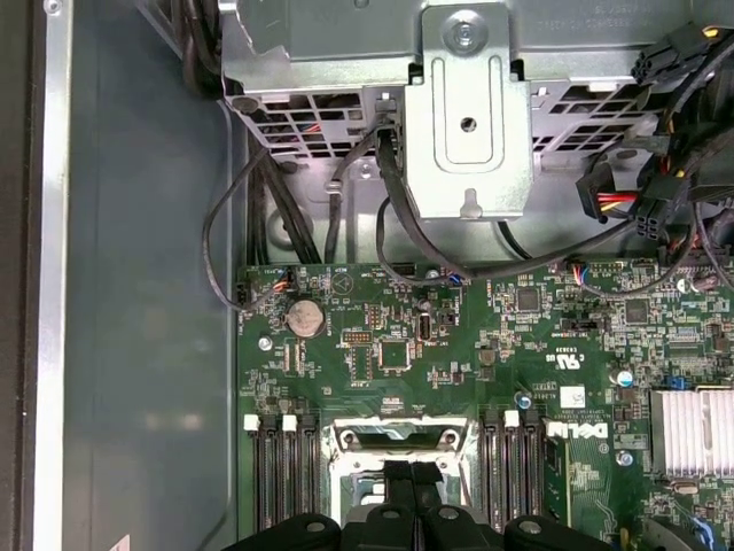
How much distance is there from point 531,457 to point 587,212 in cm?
13.1

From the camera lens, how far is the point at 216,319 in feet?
0.776

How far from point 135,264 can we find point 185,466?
94 mm

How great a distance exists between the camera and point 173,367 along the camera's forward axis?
188mm

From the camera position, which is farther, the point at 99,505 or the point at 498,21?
the point at 498,21

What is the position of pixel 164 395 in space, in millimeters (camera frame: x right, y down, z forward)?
(-81, 45, 180)

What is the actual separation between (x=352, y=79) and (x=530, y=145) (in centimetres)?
7.4

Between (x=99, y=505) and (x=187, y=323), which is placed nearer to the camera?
(x=99, y=505)

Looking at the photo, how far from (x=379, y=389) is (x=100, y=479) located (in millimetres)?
144

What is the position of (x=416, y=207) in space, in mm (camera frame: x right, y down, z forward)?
(19, -28, 173)

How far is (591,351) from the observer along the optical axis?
0.806ft

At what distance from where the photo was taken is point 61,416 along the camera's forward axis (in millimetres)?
108

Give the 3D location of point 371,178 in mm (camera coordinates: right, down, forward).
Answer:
(2, -62, 271)

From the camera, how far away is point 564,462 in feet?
0.698

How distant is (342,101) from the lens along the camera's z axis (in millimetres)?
192

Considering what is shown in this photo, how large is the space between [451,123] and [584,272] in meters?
0.111

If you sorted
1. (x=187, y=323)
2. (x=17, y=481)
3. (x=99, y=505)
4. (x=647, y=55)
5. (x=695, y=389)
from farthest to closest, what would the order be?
(x=695, y=389)
(x=187, y=323)
(x=647, y=55)
(x=99, y=505)
(x=17, y=481)

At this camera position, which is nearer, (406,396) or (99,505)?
(99,505)

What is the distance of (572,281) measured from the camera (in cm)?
24.9

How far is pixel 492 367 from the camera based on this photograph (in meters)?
0.248

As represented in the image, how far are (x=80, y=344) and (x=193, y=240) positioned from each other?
9.3 cm

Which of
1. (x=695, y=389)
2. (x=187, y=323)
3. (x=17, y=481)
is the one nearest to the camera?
(x=17, y=481)

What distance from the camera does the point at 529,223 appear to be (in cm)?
26.4
